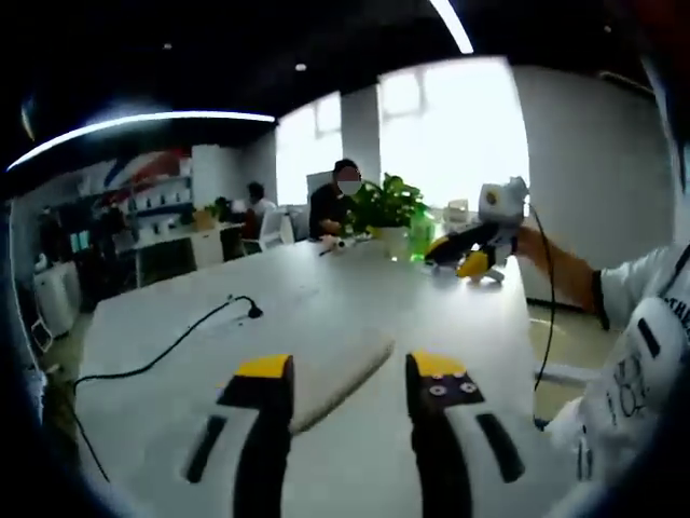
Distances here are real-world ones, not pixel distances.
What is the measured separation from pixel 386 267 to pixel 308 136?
3.39 metres

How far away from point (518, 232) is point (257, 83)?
3.95 m

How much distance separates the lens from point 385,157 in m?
2.70

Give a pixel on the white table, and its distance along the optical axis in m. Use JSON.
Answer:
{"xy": [323, 286], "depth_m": 0.691}

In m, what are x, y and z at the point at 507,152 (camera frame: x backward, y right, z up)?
(-1.755, 1.621, 1.087)

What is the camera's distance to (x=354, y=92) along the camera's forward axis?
104.34 inches

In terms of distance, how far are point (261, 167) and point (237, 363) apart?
4905mm

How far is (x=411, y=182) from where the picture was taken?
2.58 metres

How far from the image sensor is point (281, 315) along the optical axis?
51.5 centimetres

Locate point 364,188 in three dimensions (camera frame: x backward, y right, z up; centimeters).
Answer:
(-98.5, 5.9, 30.9)

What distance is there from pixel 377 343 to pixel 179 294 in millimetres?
686

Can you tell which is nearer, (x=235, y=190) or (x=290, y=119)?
(x=290, y=119)

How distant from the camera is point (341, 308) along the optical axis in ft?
1.81

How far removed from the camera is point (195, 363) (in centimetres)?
31.6

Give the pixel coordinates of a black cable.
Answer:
(146, 368)

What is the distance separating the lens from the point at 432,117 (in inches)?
84.68

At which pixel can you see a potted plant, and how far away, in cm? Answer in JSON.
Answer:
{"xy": [388, 205], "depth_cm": 96.6}

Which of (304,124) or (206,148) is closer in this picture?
(304,124)

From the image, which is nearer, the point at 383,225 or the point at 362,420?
the point at 362,420

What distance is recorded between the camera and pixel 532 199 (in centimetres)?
170.8
